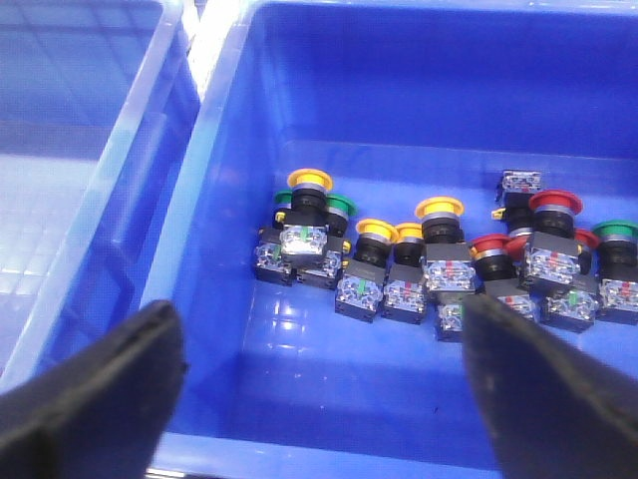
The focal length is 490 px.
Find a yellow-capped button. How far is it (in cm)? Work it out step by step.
Location: (437, 204)
Opposite edges: (415, 208), (463, 204)
Apparent size = √((463 − 415)² + (208 − 204)²) = 48 px
Actual size ≈ 3.7 cm
Depth = focal length × actual size / apparent size = 490 × 3.7 / 48 = 37.8 cm
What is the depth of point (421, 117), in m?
0.451
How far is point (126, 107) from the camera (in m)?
0.317
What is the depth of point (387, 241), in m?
0.407
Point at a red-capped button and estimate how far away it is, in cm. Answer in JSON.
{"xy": [550, 197], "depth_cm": 38.7}
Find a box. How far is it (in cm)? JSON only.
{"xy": [101, 104], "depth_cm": 48.2}
